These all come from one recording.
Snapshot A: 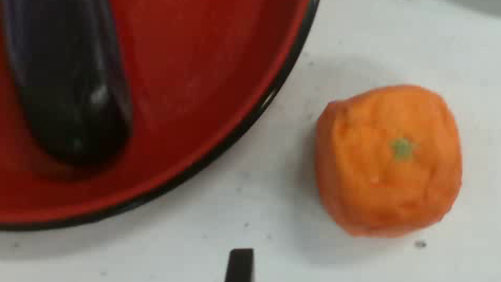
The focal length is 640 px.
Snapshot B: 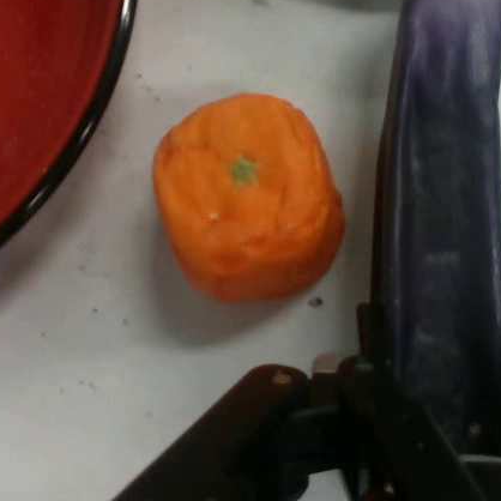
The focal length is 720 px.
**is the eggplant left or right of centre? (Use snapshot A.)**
Left.

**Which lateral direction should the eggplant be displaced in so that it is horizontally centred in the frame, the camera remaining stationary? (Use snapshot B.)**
Left.

